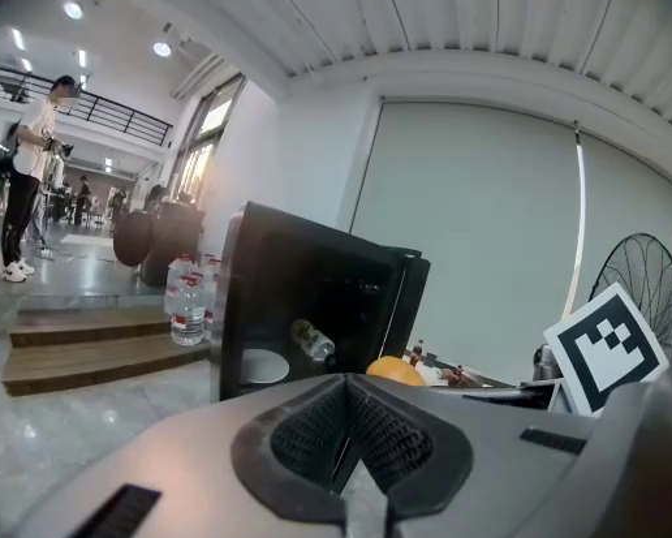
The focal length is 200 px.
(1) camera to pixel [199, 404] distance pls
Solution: ~3.3 feet
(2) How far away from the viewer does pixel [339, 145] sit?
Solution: ~5.3 feet
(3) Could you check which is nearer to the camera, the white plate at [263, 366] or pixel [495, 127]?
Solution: the white plate at [263, 366]
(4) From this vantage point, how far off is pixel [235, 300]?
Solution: ~1.0 feet
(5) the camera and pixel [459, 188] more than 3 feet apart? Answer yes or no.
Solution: yes
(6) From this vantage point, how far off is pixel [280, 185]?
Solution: ~6.3 feet
